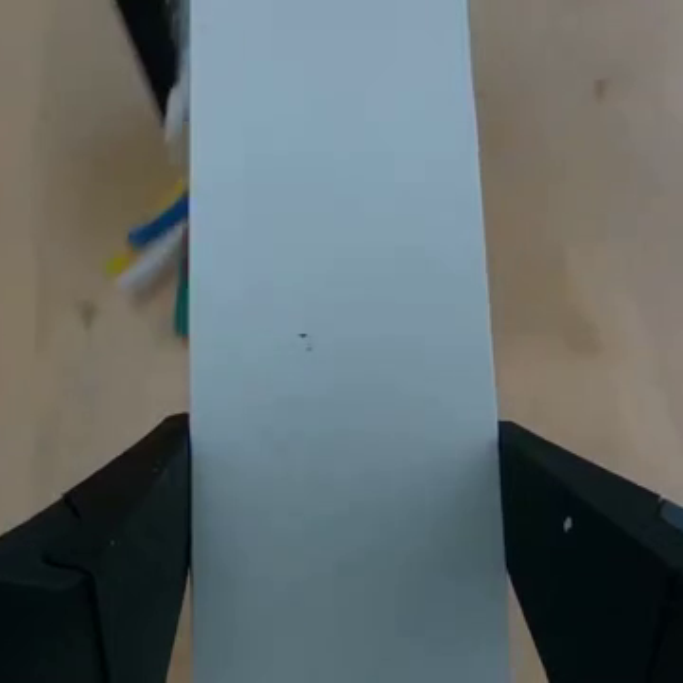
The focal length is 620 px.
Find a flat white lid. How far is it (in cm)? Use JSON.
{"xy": [331, 285], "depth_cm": 10.5}
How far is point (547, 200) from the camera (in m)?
0.199
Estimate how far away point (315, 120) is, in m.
0.112
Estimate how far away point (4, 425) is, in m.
0.177
